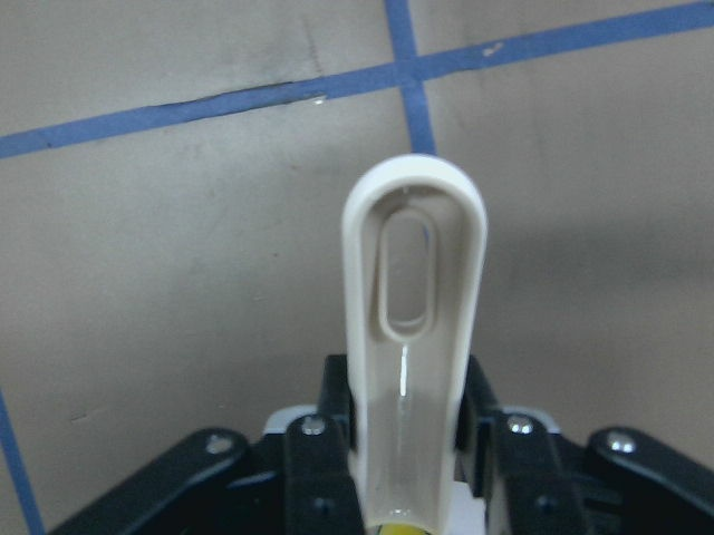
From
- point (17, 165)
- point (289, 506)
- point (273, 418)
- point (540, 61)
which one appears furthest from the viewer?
point (17, 165)

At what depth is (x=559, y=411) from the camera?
0.232m

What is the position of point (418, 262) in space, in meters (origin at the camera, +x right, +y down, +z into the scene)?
(0.025, -0.002, 0.228)

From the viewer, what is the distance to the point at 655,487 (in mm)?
94

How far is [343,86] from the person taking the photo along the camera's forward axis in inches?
8.71

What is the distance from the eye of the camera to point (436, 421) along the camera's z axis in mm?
145

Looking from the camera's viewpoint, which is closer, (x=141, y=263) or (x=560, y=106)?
(x=560, y=106)

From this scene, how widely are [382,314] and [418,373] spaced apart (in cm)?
2.1

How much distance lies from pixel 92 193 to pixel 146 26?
0.079 m

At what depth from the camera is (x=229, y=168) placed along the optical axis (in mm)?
232

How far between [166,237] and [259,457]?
159 millimetres

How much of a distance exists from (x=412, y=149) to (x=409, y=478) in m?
0.132

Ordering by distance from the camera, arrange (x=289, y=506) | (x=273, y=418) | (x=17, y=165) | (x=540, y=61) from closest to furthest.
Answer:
(x=289, y=506), (x=273, y=418), (x=540, y=61), (x=17, y=165)

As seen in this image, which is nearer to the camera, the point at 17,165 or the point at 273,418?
the point at 273,418

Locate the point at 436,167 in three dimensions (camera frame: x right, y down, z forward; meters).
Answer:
(0.016, -0.021, 0.112)

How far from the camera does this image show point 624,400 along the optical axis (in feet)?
0.751

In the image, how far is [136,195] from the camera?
0.780ft

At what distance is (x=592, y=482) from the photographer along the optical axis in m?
0.103

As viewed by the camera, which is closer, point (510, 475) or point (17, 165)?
point (510, 475)

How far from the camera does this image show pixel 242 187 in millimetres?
232

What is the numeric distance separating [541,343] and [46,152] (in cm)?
24.3

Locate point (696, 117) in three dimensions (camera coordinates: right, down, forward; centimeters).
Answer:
(13.6, -6.1, 20.9)

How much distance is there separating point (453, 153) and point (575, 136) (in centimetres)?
5.0
